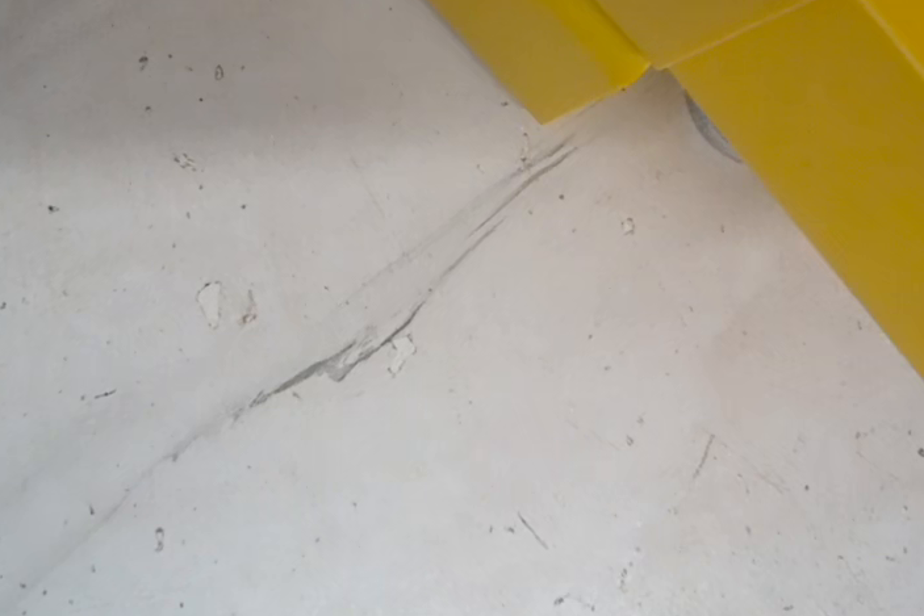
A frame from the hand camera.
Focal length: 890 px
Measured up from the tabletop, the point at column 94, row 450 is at 0 centimeters.
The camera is 25 centimeters above the tabletop.
